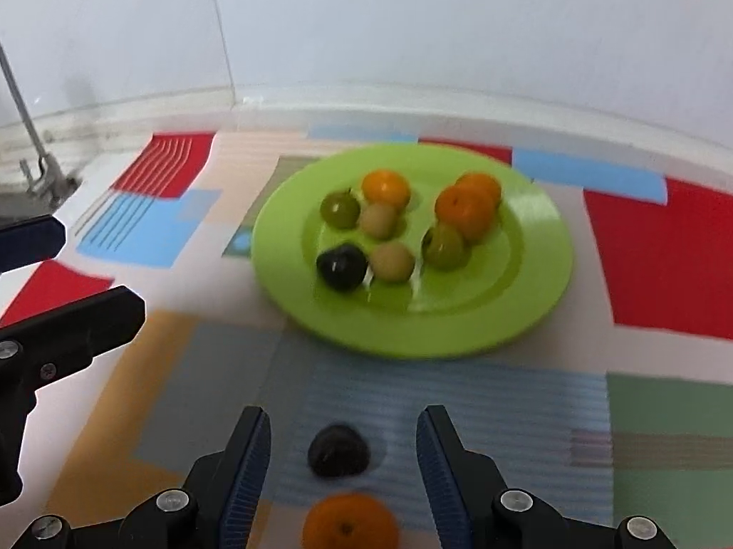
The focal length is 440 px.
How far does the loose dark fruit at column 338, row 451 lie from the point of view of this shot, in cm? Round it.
18 cm

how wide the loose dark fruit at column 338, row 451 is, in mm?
28 mm

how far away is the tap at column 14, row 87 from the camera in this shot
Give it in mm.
325 mm

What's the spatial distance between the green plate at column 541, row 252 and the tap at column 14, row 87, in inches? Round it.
20 in

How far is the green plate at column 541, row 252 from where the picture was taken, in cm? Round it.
27 cm

